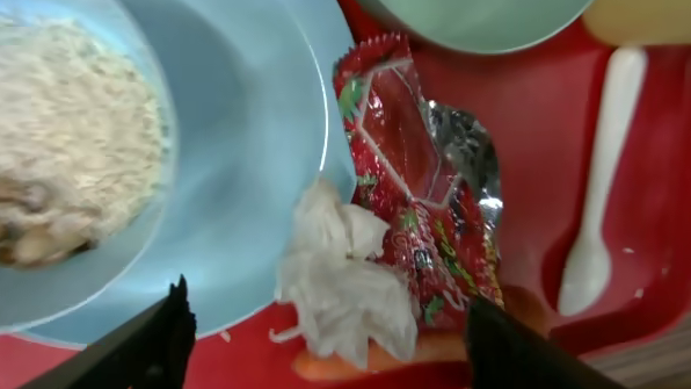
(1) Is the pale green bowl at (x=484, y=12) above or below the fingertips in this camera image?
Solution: In the camera image, the pale green bowl at (x=484, y=12) is above the fingertips.
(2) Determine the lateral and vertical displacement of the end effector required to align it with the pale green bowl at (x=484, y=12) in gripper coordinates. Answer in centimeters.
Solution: The gripper should go 7.6 centimeters to the right and 6.6 centimeters up.
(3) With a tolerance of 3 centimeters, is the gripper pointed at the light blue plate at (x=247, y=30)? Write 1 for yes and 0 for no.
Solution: 0
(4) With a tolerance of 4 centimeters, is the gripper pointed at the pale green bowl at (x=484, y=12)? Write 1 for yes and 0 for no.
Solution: 0
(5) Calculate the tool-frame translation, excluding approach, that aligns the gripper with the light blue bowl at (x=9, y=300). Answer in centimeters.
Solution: Aligning the claw with the light blue bowl at (x=9, y=300) in gripper coordinates takes 11.3 centimeters to the left and 2.5 centimeters down.
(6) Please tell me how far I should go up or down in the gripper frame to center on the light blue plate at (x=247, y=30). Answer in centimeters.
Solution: Move 5.9 centimeters up.
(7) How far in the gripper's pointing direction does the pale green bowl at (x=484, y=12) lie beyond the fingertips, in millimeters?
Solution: 128 millimeters.
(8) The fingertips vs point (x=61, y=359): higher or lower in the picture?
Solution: The fingertips are higher in the picture.
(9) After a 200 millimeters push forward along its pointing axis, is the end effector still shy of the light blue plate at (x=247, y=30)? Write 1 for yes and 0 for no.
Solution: 0
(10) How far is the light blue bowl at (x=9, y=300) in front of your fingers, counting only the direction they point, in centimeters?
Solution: About 3.0 centimeters, forward only.
